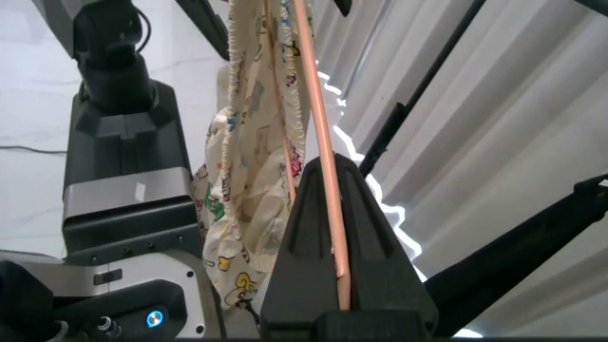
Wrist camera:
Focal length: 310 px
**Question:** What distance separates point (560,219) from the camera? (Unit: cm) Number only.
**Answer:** 50.8

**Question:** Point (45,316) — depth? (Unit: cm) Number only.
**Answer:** 27.3

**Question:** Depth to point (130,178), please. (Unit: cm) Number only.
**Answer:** 39.9

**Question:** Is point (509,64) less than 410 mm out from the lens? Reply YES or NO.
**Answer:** NO

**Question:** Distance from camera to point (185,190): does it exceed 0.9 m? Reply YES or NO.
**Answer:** NO

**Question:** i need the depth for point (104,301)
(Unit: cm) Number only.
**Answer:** 31.7

